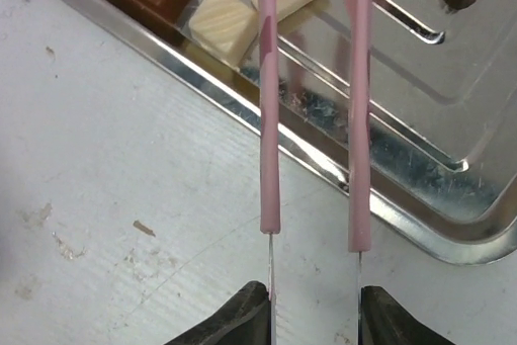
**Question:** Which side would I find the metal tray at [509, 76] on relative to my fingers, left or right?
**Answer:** right

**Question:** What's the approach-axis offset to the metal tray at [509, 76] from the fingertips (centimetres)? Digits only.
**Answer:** 11.8

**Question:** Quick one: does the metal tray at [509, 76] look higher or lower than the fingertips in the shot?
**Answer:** higher

